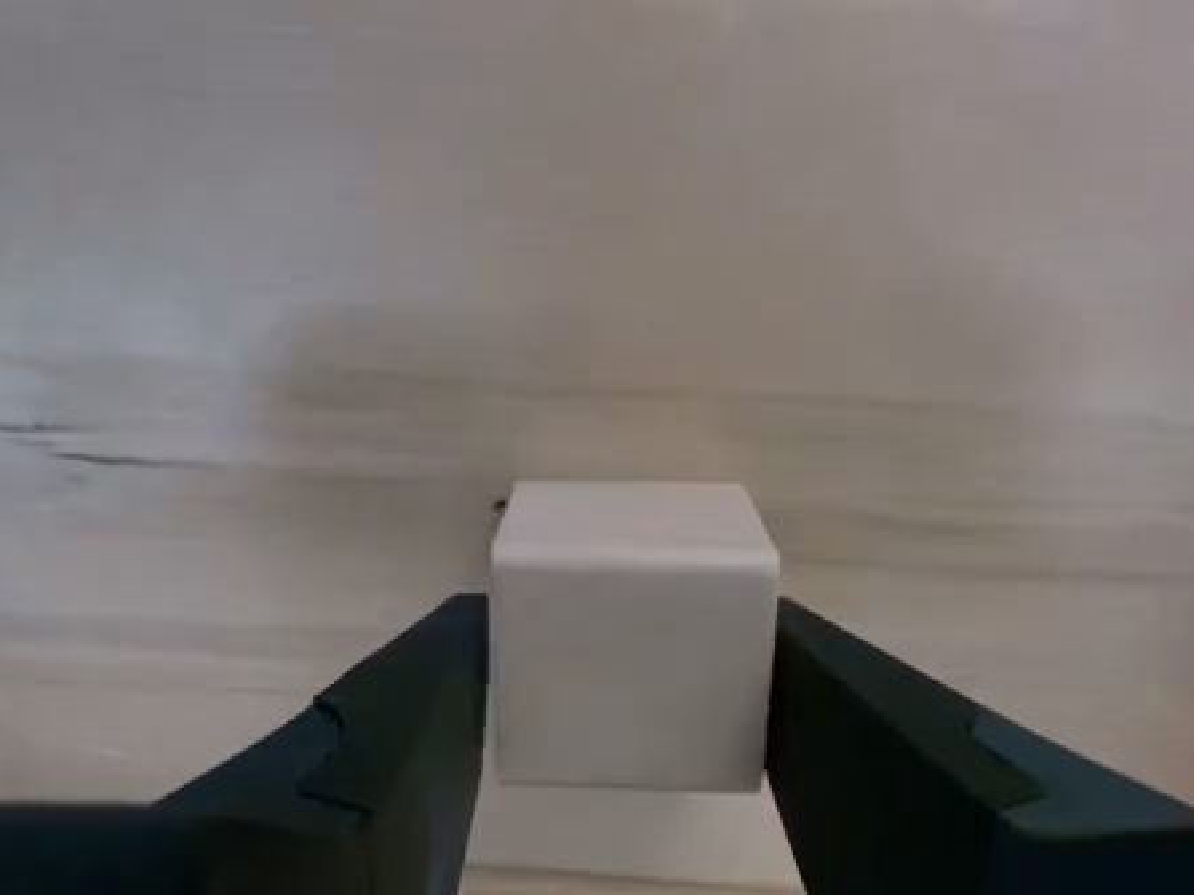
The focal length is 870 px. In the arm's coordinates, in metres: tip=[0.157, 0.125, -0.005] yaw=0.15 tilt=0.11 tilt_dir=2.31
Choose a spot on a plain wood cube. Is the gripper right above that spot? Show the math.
Plain wood cube: at (634, 615)
Going straight down, the gripper lands at: (633, 639)
Gap right in the picture ≈ 0.000 m
Gap up in the picture ≈ 0.010 m
Picture right, in the arm's axes = (cos(yaw), sin(yaw)) = (cos(0.15), sin(0.15)) = (0.989, 0.149)
Picture up, in the arm's axes = (-sin(yaw), cos(yaw)) = (-0.149, 0.989)
Move = gap right × picture right + gap up × picture up = 0.000 × (0.989, 0.149) + 0.010 × (-0.149, 0.989) = (-0.001, 0.010) m
New position = tip + move = (0.157, 0.125) + (-0.001, 0.010) = (0.156, 0.135) m
Distance to move = √((-0.001)² + 0.010²) = 0.010 m
Lined up (within 0.02 m)? 0.010 < 0.02, so yes
